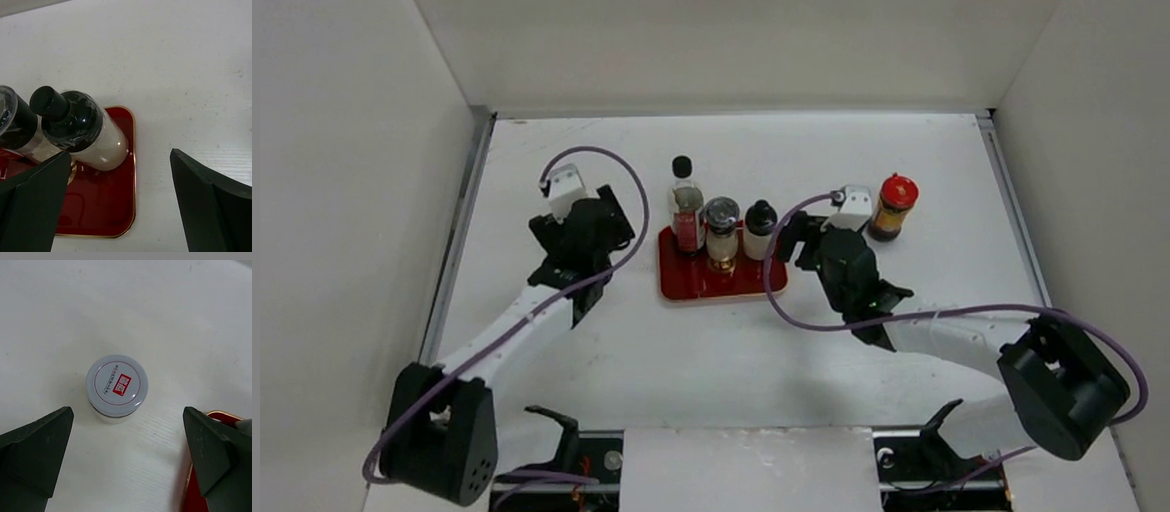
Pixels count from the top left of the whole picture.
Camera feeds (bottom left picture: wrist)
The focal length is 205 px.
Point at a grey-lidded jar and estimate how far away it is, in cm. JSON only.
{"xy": [117, 384], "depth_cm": 20.0}
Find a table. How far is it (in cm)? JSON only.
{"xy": [206, 323], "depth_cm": 34.9}
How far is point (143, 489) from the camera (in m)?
0.27
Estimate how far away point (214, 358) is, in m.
0.33
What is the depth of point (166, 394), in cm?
30.5
